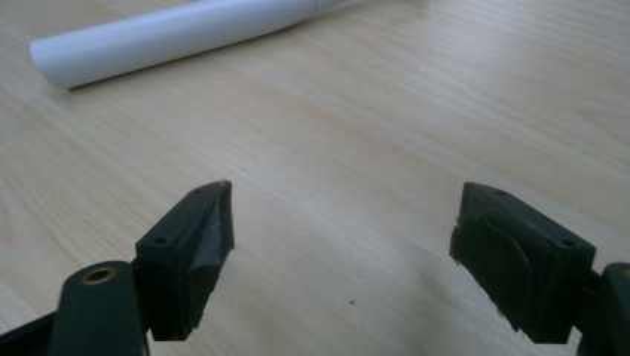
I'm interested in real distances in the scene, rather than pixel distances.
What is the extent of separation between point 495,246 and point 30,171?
0.197m

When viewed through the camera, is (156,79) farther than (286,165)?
Yes

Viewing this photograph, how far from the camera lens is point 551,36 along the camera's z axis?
0.180 meters

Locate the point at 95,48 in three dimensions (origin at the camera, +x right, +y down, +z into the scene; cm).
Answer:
(-11.4, -6.8, 16.7)

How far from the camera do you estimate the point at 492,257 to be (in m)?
0.079

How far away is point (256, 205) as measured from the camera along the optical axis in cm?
13.9

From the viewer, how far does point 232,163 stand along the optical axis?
0.150 metres

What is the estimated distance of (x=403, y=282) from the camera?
0.120 m

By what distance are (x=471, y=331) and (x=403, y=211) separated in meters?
0.049

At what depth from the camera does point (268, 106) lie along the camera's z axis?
0.165 m

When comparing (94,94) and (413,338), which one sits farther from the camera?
(94,94)

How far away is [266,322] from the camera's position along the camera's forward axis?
11.6 centimetres

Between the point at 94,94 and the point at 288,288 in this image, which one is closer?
the point at 288,288

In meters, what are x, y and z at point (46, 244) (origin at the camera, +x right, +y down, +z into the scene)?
(-0.113, 0.028, 0.135)

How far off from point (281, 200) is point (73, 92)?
138 mm

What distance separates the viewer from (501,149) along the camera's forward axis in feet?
0.479

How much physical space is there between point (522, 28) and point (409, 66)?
7.3cm

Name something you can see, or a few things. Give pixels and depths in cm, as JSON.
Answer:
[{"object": "toothbrush handle", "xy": [179, 37], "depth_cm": 17.3}]
